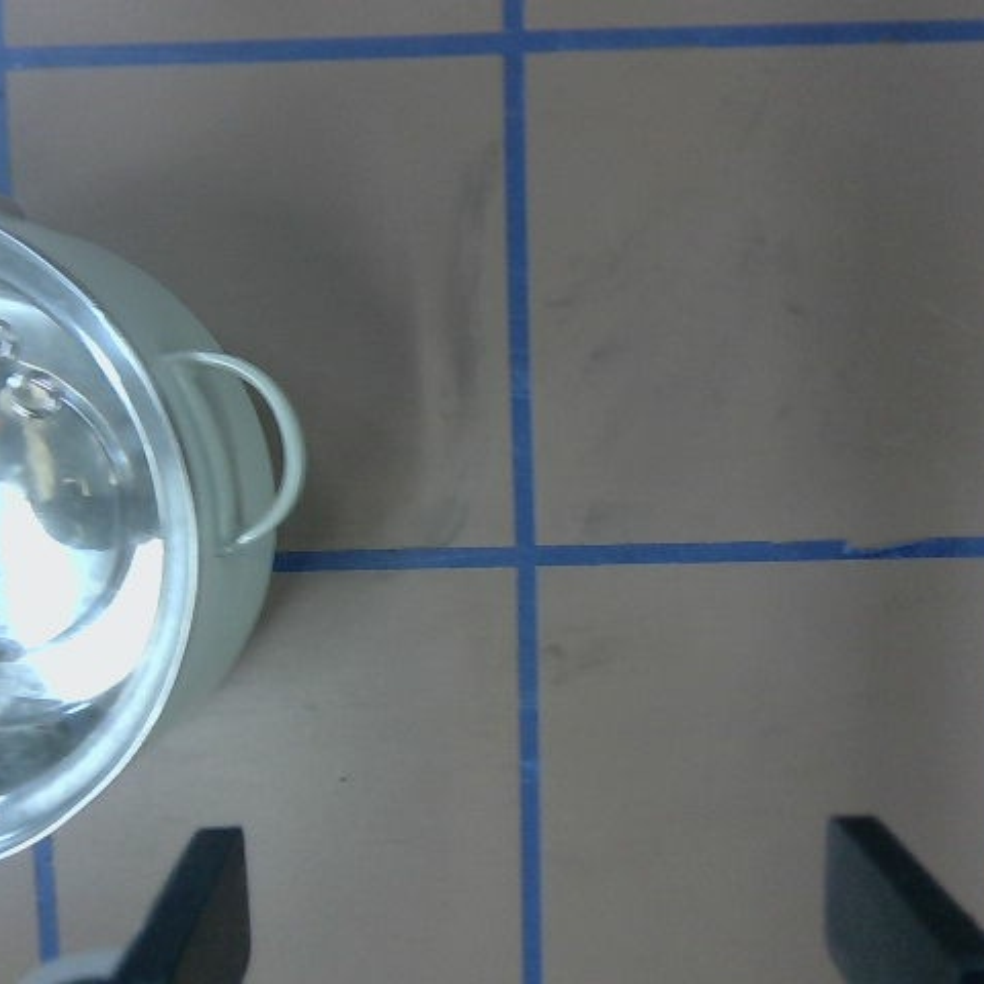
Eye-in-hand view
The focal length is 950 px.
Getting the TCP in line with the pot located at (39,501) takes 0.197 m to the left and 0.030 m up.
